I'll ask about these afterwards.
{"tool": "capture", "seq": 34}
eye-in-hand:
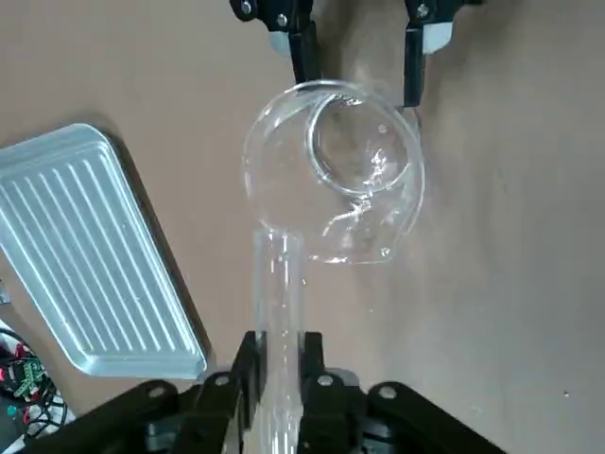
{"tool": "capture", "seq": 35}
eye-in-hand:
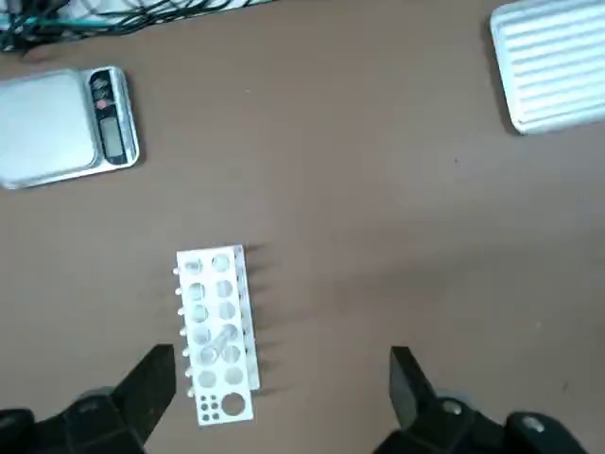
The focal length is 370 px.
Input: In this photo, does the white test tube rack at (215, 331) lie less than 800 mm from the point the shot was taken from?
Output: yes
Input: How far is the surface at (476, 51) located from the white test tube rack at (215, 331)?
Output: 567 mm
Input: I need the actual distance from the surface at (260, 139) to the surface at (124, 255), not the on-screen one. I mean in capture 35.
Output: 270 mm
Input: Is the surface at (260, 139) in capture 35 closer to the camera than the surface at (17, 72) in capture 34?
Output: no
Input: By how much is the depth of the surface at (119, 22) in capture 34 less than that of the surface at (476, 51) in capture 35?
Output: 317 mm
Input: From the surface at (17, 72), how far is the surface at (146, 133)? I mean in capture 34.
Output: 121 mm
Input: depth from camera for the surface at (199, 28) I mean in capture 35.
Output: 552 mm
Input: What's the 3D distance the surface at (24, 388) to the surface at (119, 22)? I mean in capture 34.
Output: 491 mm
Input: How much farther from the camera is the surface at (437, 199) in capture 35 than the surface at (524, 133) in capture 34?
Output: 361 mm
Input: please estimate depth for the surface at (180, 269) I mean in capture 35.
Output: 479 mm
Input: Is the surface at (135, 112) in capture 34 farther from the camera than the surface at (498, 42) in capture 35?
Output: no
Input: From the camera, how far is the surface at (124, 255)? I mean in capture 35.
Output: 552 mm
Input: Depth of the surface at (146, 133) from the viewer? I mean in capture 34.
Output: 280 mm
